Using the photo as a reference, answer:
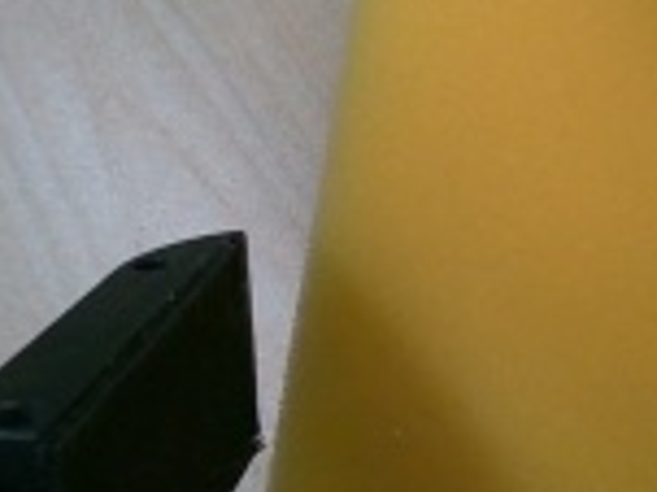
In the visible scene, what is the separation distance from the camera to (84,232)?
15.2 centimetres

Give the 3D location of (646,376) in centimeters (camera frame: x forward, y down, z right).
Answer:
(9.9, 1.4, 3.4)

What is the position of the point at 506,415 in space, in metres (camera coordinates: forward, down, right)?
(0.102, 0.019, 0.020)

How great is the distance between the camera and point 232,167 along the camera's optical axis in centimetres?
14.6

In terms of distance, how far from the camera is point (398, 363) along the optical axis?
0.106 m

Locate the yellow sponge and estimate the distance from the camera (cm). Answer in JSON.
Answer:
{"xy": [633, 324], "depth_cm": 9.9}

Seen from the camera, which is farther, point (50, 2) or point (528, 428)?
point (50, 2)

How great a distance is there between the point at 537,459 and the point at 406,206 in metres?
0.031

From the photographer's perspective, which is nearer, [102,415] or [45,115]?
[102,415]

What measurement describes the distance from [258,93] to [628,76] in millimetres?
62

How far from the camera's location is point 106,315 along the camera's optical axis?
3.24 inches

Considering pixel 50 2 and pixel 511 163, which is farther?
pixel 50 2

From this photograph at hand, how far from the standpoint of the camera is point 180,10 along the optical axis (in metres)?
0.150

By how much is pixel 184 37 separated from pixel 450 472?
81 mm

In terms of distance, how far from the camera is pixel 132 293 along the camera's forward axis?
86 millimetres

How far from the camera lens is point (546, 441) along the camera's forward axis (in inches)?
3.97

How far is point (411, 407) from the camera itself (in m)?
0.106

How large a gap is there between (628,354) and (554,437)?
12mm
